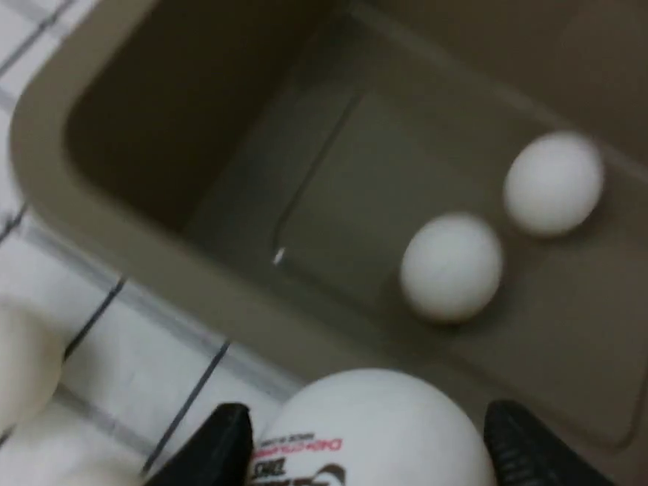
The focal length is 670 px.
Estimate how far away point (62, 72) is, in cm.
18.2
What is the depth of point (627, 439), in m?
0.28
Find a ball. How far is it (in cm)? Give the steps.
Location: (370, 464)
Opposite edges: (255, 451), (486, 451)
Size in pixels = 486 - 255 = 231 px
True size ≈ 3.4 cm
Distance = focal length × true size / size in pixels = 670 × 3.4 / 231 = 9.9 cm
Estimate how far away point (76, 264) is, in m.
0.27
